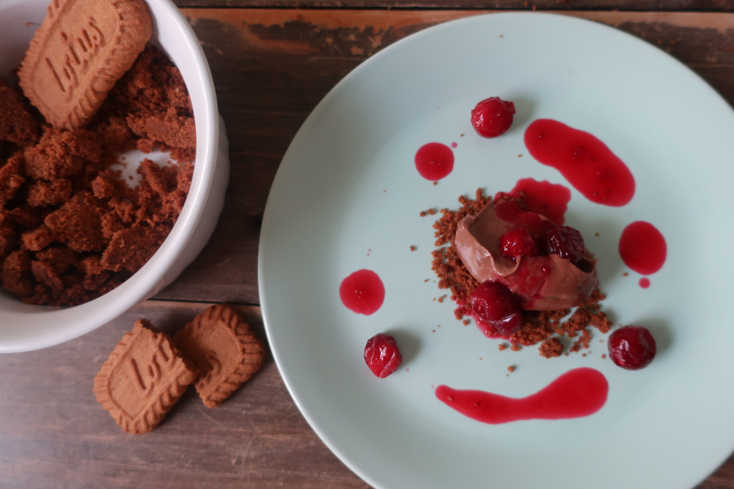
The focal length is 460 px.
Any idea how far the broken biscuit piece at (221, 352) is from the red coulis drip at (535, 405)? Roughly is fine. 12 centimeters
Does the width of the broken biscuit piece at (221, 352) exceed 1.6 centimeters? yep
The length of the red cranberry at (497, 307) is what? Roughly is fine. 2 centimeters
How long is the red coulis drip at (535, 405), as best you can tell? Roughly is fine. 6 centimeters
